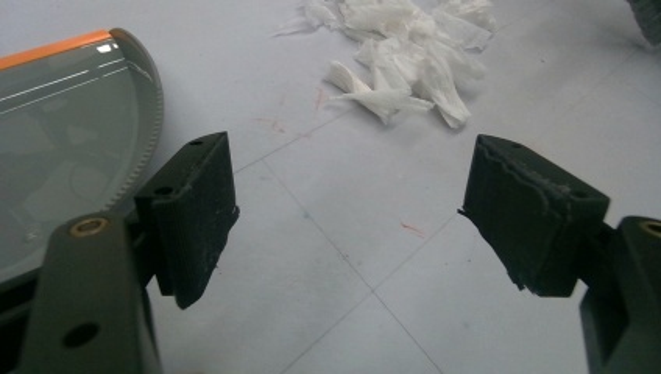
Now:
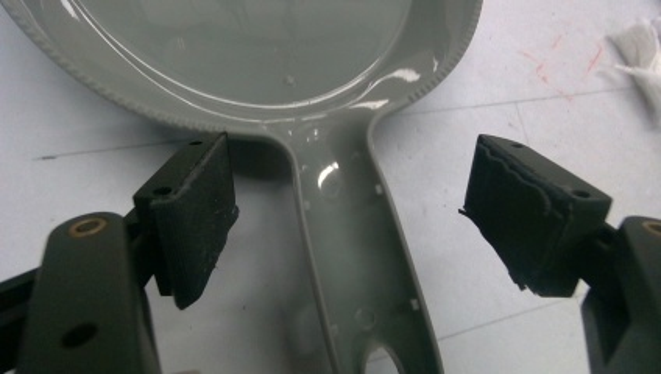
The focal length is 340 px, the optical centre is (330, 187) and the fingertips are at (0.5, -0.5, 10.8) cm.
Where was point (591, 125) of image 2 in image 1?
[334, 148]
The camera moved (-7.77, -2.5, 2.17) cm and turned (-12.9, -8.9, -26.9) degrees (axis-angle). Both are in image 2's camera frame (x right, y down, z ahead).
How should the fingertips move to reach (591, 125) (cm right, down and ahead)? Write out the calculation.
In image 1: (334, 148)
Lens distortion: small
Without the rotation = (334, 148) rotated by (12.9, 8.9, 26.9) degrees = (424, 88)
Shift in x = 424 - 591 = -167 px
Pixels from centre = 424 - 330 = 94 px
Depth = (focal length * move right - pixels from centre * move ahead) / shift = (340 * (-7.77) - 94 * 2.17) / (-167) = (-2641.8 - 203.98) / (-167) = -2845.78 / (-167) = 17.0 cm
Right of the camera = (x - centre x) * depth / focal length = (591 - 330) * 17.0 / 340 = 13.1 cm
Down from the camera = (y - centre y) * depth / focal length = (125 - 187) * 17.0 / 340 = -3.1 cm
Offset = (right, down, depth) - fingertips = (13.1, -3.1, 17.0) - (0.5, -0.5, 10.8) = (12.6, -2.6, 6.2) cm
Between the fingers? no
